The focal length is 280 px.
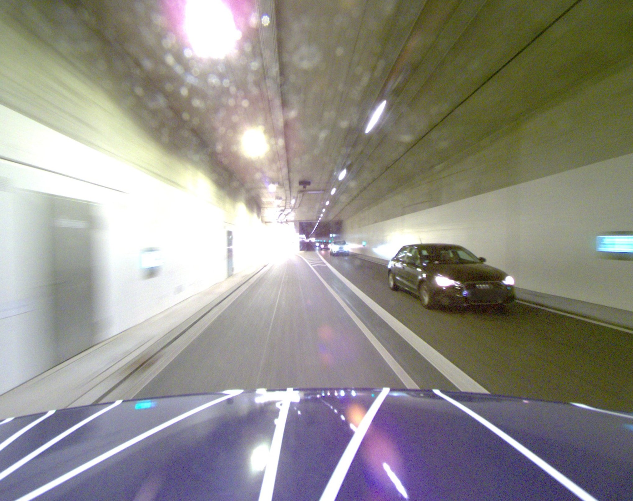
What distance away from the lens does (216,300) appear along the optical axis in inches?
331

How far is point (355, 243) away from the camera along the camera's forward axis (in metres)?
37.0

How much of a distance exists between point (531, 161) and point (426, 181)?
685cm

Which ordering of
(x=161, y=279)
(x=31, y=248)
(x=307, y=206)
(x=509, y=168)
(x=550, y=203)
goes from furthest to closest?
(x=307, y=206), (x=509, y=168), (x=550, y=203), (x=161, y=279), (x=31, y=248)

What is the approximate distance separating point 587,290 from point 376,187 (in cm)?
1215

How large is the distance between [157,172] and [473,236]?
10575 mm

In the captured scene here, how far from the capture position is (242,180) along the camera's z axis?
1483cm

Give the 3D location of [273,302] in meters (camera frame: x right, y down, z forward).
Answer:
(-1.26, 1.48, 8.09)

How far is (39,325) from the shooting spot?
3110mm

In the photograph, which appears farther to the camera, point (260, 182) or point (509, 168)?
point (260, 182)

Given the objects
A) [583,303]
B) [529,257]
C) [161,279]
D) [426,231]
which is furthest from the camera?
[426,231]

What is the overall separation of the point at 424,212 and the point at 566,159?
26.3 ft

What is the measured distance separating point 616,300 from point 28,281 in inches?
385

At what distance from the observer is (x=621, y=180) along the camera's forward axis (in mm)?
6135

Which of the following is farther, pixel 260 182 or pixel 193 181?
pixel 260 182

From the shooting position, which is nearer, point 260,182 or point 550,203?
point 550,203

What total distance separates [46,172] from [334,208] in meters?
26.2

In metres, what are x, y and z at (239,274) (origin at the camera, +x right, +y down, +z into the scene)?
(-4.14, 1.28, 14.83)

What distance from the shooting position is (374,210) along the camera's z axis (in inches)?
1040

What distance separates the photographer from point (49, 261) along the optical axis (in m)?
3.26

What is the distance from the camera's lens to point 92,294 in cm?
403

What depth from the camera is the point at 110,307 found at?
14.7 feet

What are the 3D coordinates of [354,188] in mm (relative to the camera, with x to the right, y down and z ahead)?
(2233, -3888, 18010)
